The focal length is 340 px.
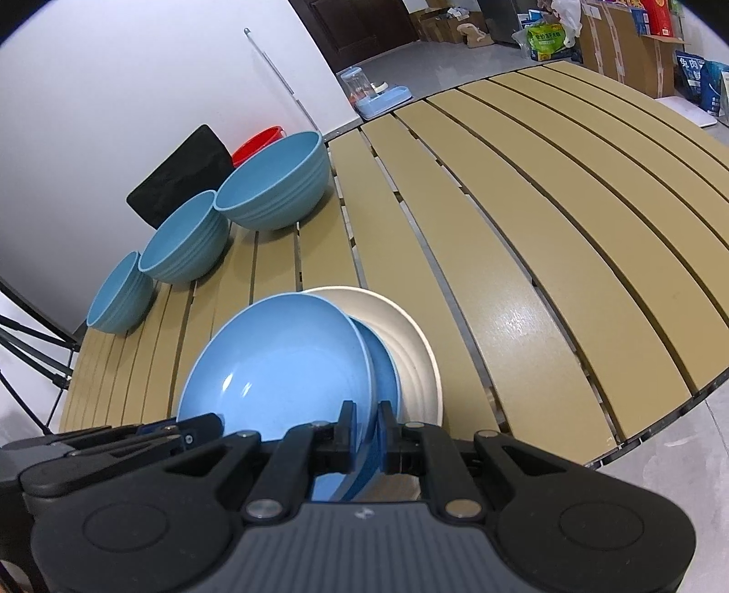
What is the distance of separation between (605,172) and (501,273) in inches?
6.18

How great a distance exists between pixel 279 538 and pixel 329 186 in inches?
15.92

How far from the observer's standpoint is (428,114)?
1.322ft

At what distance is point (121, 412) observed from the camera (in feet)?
1.174

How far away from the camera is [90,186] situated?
138.5 centimetres

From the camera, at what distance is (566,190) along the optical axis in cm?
23.1

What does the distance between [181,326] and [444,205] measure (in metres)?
0.334

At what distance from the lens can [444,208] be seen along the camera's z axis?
281 millimetres

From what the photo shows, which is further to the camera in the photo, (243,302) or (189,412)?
(243,302)

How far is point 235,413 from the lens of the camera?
0.198 metres

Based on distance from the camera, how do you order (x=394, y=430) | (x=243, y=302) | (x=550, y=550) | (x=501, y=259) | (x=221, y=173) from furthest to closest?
(x=221, y=173)
(x=243, y=302)
(x=501, y=259)
(x=394, y=430)
(x=550, y=550)

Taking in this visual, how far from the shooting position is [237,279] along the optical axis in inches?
14.56

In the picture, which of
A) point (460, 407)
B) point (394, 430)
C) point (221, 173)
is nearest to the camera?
point (394, 430)

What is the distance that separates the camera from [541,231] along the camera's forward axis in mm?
222

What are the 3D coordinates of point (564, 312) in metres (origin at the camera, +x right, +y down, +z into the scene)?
(0.124, -0.012, 0.185)

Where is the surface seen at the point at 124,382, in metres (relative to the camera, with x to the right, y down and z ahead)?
(-0.346, 0.073, 0.394)

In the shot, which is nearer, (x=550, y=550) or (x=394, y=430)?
(x=550, y=550)

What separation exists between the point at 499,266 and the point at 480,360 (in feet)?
0.242

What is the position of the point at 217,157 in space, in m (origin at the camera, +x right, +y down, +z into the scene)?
(-0.476, -0.561, 0.918)

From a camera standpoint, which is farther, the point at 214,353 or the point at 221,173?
the point at 221,173

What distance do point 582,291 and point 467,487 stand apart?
181 millimetres

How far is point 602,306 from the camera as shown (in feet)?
0.569

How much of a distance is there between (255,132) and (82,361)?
4.770 ft
